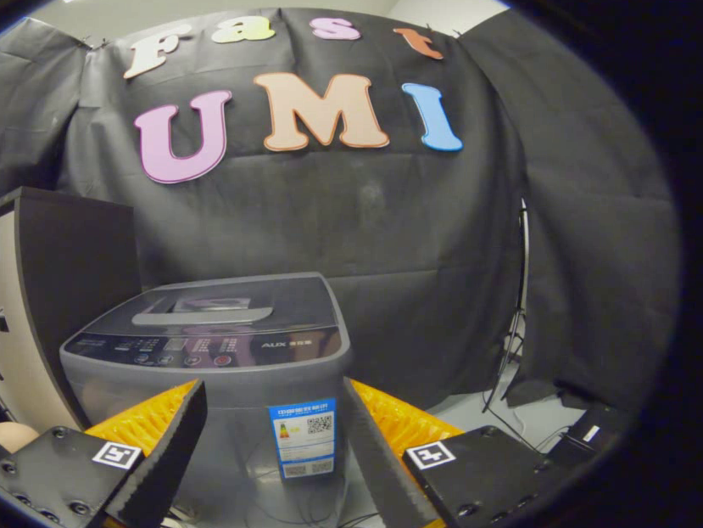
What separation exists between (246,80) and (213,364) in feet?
2.606

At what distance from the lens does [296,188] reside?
64.9cm

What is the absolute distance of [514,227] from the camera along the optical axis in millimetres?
844

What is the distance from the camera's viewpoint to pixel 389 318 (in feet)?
2.424

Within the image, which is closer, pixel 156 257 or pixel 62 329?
pixel 62 329

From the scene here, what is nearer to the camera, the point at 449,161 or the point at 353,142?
the point at 353,142

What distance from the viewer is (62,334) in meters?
0.185

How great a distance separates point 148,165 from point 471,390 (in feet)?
4.611

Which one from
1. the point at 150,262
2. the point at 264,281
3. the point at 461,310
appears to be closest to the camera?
the point at 264,281

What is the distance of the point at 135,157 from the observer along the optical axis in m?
0.551

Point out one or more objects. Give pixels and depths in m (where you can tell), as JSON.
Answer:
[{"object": "control panel", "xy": [203, 348], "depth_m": 0.227}, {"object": "cabinet", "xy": [30, 293]}, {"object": "cloth wall", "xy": [411, 242], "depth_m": 0.727}, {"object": "floor", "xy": [473, 407], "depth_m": 0.944}, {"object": "label", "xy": [303, 439], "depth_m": 0.212}]

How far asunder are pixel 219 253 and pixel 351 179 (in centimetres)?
39.5

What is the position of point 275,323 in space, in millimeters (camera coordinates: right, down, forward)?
(-84, 77, 297)

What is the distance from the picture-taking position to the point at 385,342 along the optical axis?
0.748 metres

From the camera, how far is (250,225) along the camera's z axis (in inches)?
25.14

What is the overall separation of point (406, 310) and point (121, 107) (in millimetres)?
1126

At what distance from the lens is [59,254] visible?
0.658 feet

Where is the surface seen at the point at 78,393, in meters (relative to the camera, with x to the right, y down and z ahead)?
(-0.298, 0.172, 0.163)
